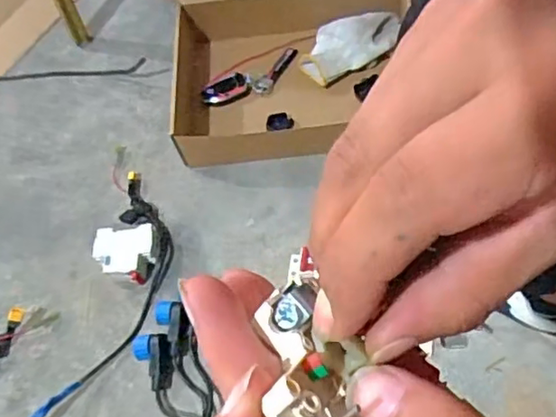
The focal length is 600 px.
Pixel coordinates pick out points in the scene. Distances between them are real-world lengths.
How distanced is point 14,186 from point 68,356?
0.300 meters

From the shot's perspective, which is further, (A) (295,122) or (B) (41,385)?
(A) (295,122)

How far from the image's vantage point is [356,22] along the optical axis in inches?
38.12

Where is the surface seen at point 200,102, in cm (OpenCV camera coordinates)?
(-11.7, -16.4, 94.9)

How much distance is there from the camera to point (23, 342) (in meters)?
0.814

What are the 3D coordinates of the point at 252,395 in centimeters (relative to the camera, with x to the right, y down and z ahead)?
(-0.6, 4.4, 14.0)

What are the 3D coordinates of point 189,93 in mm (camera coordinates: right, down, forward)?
(-135, -177, 945)

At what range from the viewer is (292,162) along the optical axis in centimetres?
89.7

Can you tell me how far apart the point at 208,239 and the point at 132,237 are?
10.2 centimetres

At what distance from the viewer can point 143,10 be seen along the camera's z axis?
1108mm

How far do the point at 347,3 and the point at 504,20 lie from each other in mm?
936

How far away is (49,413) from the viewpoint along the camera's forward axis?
763mm

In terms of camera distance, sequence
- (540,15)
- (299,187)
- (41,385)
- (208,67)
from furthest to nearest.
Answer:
1. (208,67)
2. (299,187)
3. (41,385)
4. (540,15)

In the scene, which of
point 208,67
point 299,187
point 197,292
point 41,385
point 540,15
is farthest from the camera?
point 208,67

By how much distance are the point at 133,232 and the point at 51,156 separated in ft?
0.709

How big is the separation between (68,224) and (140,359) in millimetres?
243

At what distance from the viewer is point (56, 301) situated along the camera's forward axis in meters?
0.838

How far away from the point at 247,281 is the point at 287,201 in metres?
0.684

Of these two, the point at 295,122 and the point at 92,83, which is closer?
the point at 295,122

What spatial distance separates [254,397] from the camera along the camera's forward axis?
0.460ft

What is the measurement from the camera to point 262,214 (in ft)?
2.818

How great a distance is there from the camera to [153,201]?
89.5 cm

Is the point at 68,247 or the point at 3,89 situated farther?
the point at 3,89
